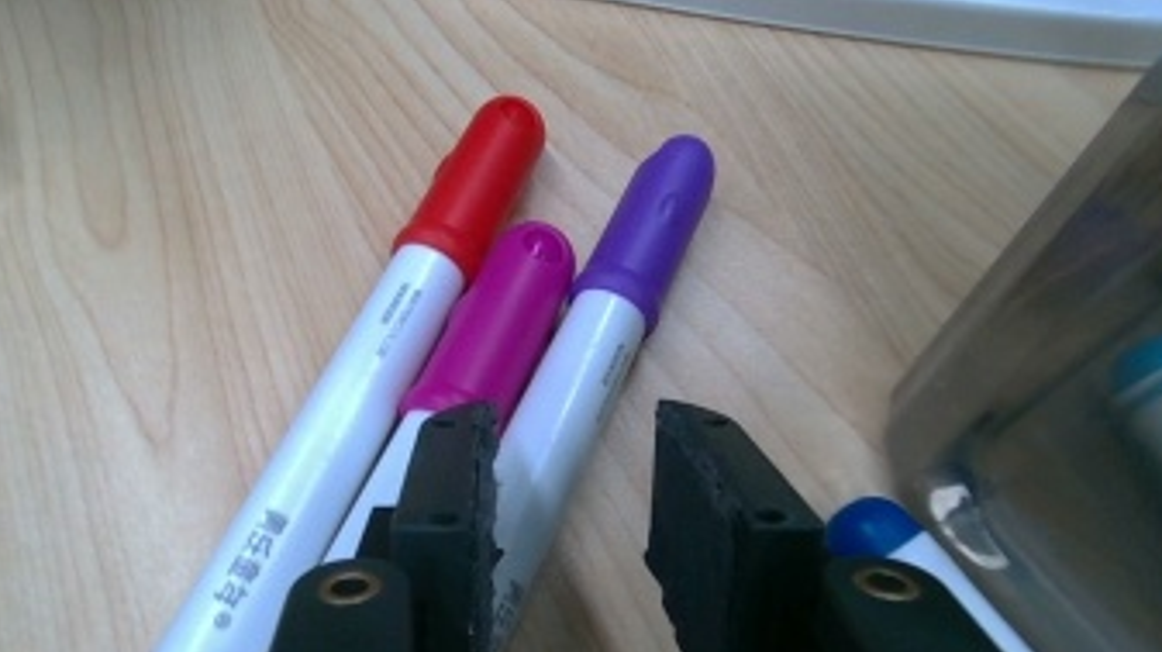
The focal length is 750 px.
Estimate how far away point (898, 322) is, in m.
0.153
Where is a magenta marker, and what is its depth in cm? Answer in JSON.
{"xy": [501, 319], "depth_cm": 13.0}
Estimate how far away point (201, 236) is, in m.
0.154
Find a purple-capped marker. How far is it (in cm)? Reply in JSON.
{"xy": [618, 288], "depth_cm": 13.4}
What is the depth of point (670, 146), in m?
0.151
